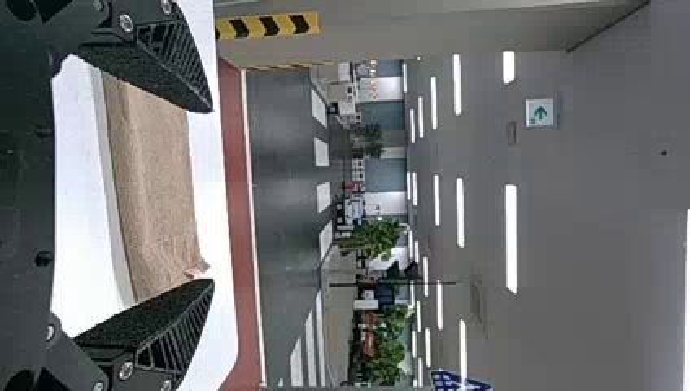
How far away does the spot at [274, 17] sit from the point where this was shot? I need it in m. Roughly is fine. Just the number.

2.1

Which is the far one, the spot at [640, 136] or the spot at [563, 313]?

spot at [563, 313]

Can you tell how far the spot at [635, 116] is from the camera? I need it in m. Roughly is fine. Just the number.

2.1

Along the viewing direction, how far away is the spot at [510, 217]? I need it in m. Roughly is fine. Just the number.

4.1

If I drew a straight line from the spot at [510, 217] to the spot at [274, 17], how long would it be? I need it in m. Roughly is fine. Just the number.

3.3

Depth of the spot at [326, 48] from the viewer? I need it in m. Roughly is fine. Just the number.

2.5

Tell me the distance from the viewpoint to the spot at [231, 144]. I need it in m. Roughly is fine. Just the number.

2.8

Could you work out the distance between the spot at [326, 48] and the spot at [640, 136]? I need it in m. Roughly is fine. Just the number.

2.1

